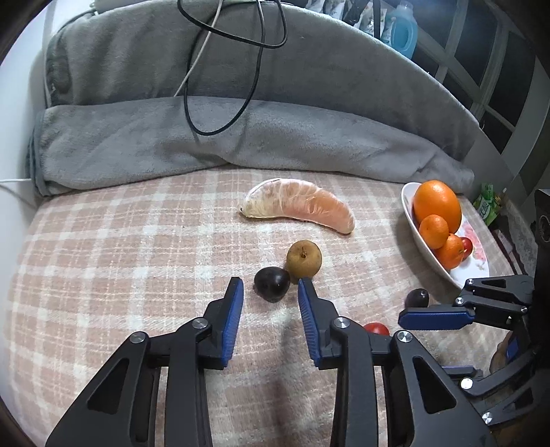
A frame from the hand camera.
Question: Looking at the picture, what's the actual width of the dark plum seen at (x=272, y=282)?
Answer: I'd say 2.4 cm.

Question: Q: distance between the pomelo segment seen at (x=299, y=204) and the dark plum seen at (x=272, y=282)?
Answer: ~8.5 cm

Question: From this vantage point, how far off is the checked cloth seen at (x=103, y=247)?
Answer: Around 13.4 cm.

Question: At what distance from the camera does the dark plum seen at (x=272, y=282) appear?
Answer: 13.5 cm, roughly.

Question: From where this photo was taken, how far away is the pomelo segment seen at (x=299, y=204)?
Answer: Around 19.2 cm.

